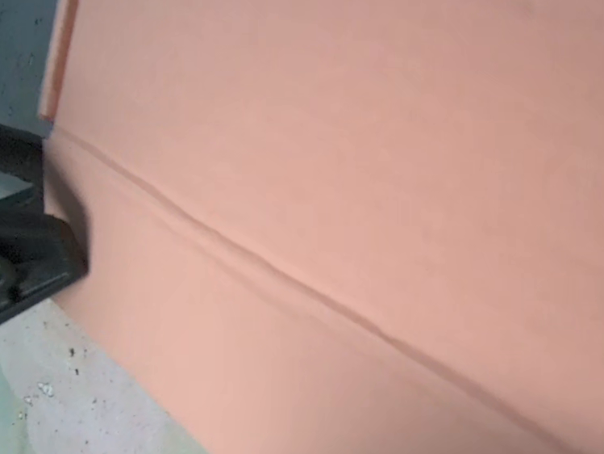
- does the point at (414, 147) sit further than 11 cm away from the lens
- Nope.
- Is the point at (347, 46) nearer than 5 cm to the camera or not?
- Nope.
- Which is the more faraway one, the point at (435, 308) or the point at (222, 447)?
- I'd go with the point at (222, 447).
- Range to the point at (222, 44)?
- It's 10.9 cm away.
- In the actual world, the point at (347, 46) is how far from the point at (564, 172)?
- roughly 4.0 cm
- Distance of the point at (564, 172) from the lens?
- Estimated at 7.0 cm.
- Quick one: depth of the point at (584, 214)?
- I'd estimate 6.9 cm.
